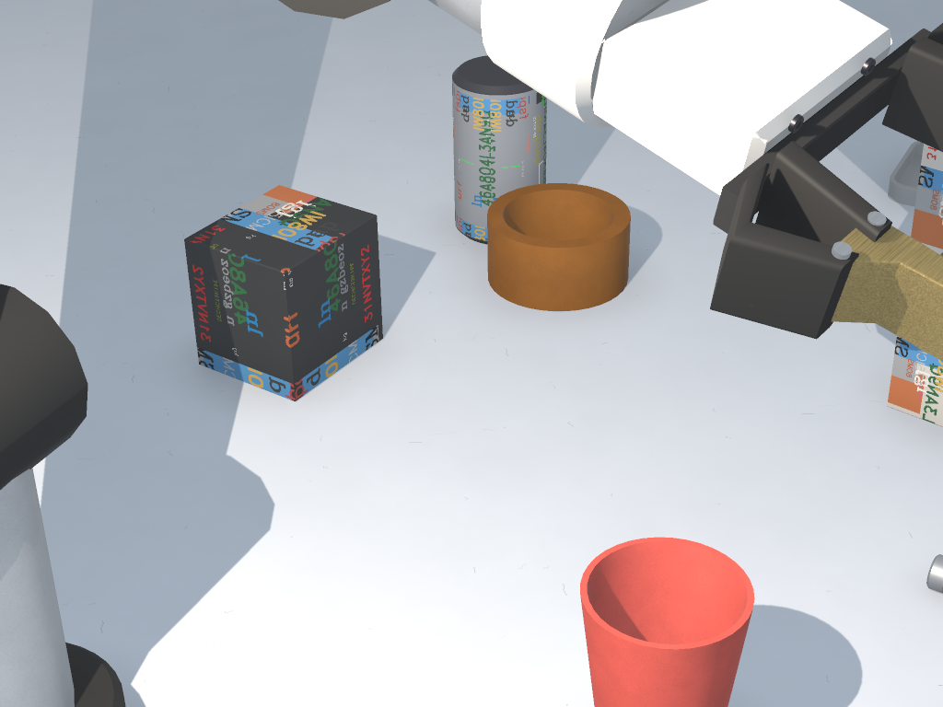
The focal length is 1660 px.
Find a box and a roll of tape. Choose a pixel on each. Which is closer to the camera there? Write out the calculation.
Box: pixel (285, 290), depth: about 97.5 cm
Roll of tape: pixel (558, 262), depth: about 108.8 cm
Depths: 97.5 < 108.8
Answer: box
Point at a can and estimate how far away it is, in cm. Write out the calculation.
Location: (494, 140)
Opposite edges: (454, 149), (545, 149)
Span in the image = 545 - 454 = 91 px
Actual span: about 6.4 cm
Distance = focal length * actual span / span in the image = 1660 * 6.4 / 91 = 116.7 cm
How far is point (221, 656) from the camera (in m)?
0.821
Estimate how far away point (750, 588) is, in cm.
71.2
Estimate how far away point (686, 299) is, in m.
1.118
